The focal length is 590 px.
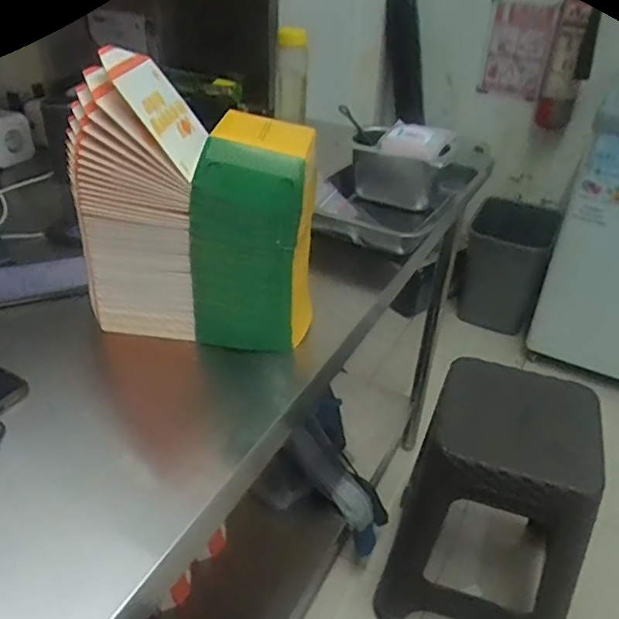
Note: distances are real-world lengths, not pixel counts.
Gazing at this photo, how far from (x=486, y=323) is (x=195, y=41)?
1319mm

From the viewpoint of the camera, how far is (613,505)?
1428mm

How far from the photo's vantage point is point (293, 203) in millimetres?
533

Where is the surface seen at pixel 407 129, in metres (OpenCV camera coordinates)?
(0.134, -0.246, 0.813)

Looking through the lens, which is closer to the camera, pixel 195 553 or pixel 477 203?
pixel 195 553

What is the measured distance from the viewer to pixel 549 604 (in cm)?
101.5

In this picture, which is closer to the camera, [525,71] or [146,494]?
[146,494]

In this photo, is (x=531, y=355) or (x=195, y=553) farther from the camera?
(x=531, y=355)

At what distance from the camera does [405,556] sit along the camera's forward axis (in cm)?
114.0

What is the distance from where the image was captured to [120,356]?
68.2 centimetres

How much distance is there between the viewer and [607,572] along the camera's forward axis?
57.06 inches

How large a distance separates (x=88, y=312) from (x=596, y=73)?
1.19 meters

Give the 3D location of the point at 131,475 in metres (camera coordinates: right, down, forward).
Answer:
(-0.197, 0.183, 0.656)

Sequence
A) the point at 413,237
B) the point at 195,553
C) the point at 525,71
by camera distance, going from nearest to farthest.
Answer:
the point at 413,237 < the point at 195,553 < the point at 525,71

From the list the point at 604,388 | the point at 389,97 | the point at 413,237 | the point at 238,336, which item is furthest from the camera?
the point at 389,97

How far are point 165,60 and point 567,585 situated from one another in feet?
4.20

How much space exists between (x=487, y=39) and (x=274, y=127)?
4.125 feet

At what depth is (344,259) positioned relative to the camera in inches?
32.57

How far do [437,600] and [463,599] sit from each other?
0.05 m

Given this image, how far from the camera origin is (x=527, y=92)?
158.3 centimetres

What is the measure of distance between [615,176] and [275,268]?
100.0cm

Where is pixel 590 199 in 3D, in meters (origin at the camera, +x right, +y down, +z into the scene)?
(0.668, -0.262, 1.411)

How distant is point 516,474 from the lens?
0.92 metres
